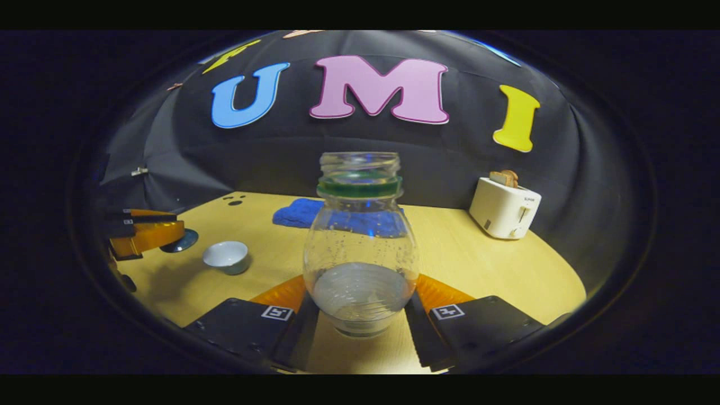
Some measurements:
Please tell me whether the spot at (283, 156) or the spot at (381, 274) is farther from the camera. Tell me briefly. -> That's the spot at (283, 156).
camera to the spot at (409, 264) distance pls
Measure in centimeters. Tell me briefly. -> Approximately 8.7 cm.
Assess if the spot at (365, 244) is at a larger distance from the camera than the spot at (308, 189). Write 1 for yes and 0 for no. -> 0
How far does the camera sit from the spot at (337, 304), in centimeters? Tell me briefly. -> 8.4 cm, roughly.
